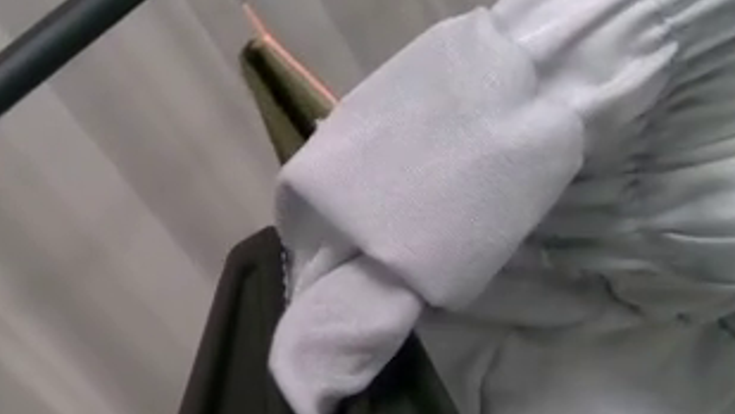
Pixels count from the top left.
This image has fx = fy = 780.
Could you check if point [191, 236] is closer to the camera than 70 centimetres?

no

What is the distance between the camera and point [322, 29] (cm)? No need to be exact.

It's about 117 centimetres away.

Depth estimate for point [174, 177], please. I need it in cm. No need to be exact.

I'd say 109 centimetres.

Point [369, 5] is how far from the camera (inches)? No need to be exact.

Approximately 48 inches.

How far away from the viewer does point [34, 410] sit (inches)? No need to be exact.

Estimated at 40 inches.

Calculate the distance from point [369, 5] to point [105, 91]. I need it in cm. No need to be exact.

Around 44 centimetres.

